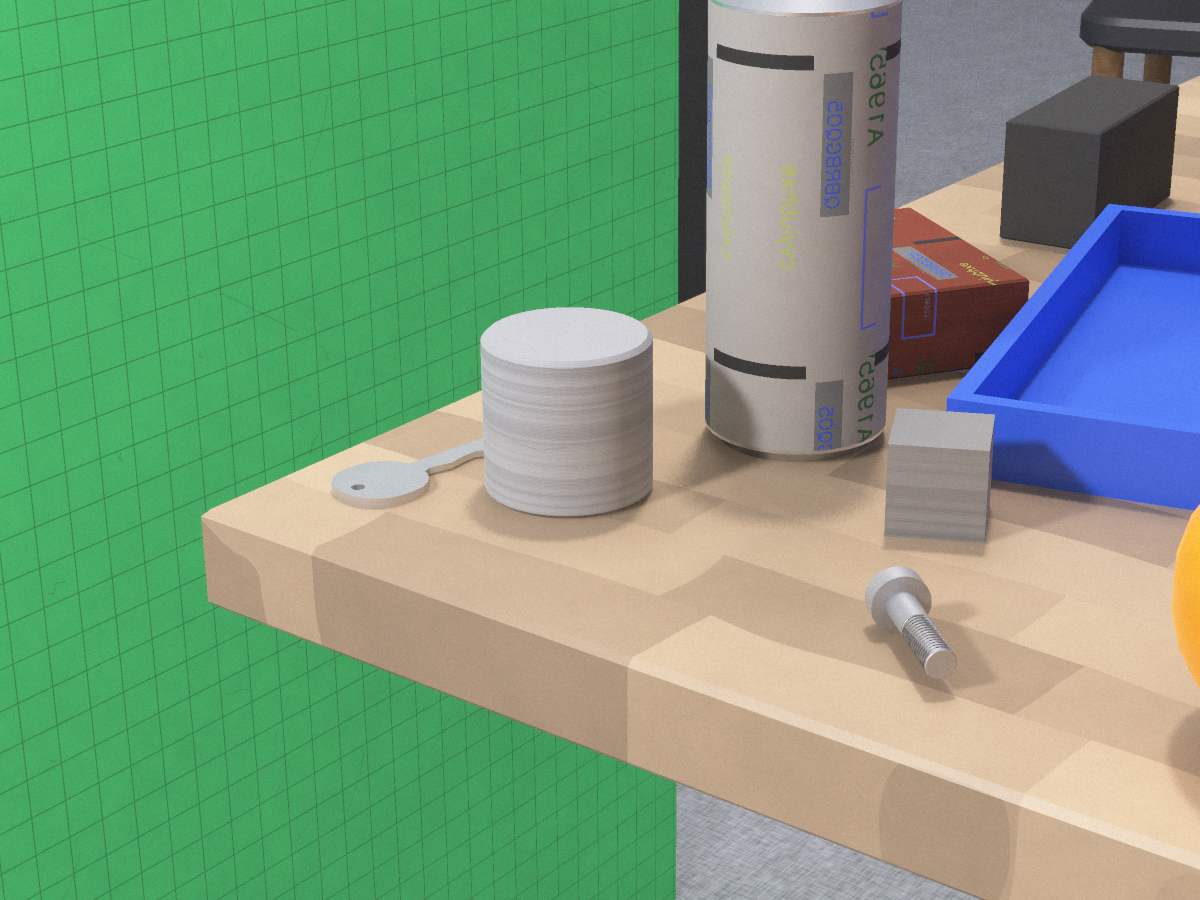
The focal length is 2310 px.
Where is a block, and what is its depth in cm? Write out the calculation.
Pixel: (939, 475)
Endpoints: (934, 539), (943, 411)
Size in pixels = √((943 − 934)² + (539 − 411)²) = 128 px
Real size ≈ 3.5 cm
Depth = focal length × real size / size in pixels = 2310 × 3.5 / 128 = 63.2 cm
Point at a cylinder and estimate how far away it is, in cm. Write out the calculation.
Pixel: (567, 412)
Endpoints: (483, 413), (652, 413)
Size in pixels = 652 − 483 = 169 px
Real size ≈ 4.6 cm
Depth = focal length × real size / size in pixels = 2310 × 4.6 / 169 = 62.9 cm
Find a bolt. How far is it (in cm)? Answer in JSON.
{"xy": [909, 617], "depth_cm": 54.6}
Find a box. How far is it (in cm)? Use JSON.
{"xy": [1086, 157], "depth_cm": 83.1}
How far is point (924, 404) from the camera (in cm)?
70.4
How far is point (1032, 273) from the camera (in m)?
0.821
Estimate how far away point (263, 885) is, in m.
1.234
